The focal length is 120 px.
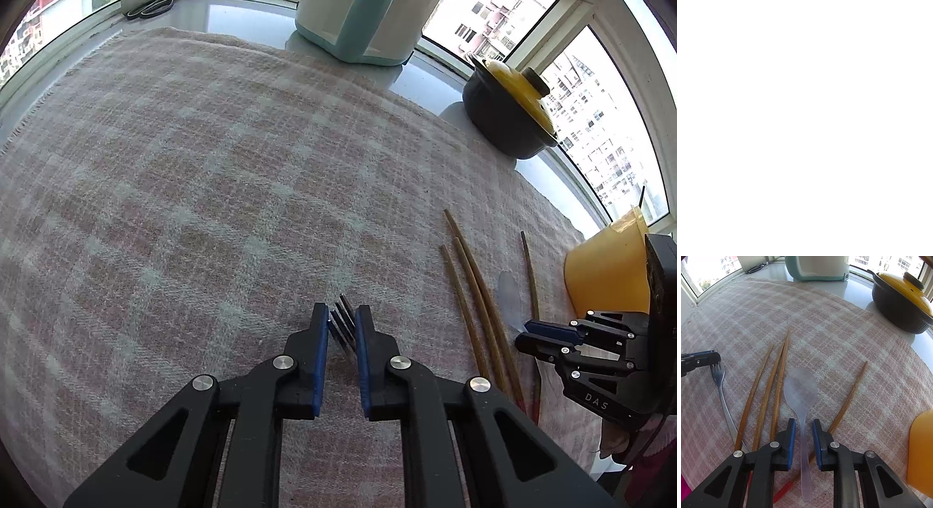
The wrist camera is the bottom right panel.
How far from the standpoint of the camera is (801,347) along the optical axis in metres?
0.15

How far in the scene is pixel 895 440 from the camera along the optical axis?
109 millimetres

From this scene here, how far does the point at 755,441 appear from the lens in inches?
4.55

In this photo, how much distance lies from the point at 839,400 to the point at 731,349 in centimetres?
17.9

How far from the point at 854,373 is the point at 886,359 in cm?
6.2

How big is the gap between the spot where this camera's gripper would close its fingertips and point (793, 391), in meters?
0.04

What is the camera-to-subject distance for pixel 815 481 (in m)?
0.10

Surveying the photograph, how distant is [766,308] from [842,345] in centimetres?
16.0

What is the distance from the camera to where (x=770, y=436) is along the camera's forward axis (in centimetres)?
11.9

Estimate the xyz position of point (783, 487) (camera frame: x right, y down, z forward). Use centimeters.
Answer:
(-2.6, 12.1, 9.6)

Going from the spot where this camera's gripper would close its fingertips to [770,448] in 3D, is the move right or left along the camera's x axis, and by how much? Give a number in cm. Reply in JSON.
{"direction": "left", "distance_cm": 2.1}

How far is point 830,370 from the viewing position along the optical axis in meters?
0.14

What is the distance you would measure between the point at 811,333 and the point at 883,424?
0.510ft

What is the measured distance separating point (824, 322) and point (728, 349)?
16.1cm

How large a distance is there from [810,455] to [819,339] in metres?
0.15

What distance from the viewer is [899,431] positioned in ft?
0.37

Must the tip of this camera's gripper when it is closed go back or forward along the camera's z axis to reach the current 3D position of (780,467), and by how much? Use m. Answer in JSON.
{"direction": "back", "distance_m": 0.067}

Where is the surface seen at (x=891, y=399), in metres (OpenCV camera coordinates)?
(0.112, 0.020, 0.128)

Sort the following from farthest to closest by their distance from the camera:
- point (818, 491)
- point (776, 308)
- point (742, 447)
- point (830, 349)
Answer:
point (776, 308)
point (830, 349)
point (742, 447)
point (818, 491)

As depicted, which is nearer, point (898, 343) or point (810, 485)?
point (810, 485)

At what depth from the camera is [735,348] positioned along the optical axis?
0.16 metres

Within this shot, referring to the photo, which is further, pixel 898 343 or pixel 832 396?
pixel 898 343

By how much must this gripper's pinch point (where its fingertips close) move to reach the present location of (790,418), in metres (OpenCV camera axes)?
(-0.013, -0.009, -0.010)

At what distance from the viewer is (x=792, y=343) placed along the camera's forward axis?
0.16 metres

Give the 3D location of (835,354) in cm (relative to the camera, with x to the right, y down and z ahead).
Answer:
(3.7, -3.6, 14.9)

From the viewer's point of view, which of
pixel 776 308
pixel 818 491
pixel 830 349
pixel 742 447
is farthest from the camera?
pixel 776 308

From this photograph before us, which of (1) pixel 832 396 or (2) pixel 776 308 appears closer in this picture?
(1) pixel 832 396
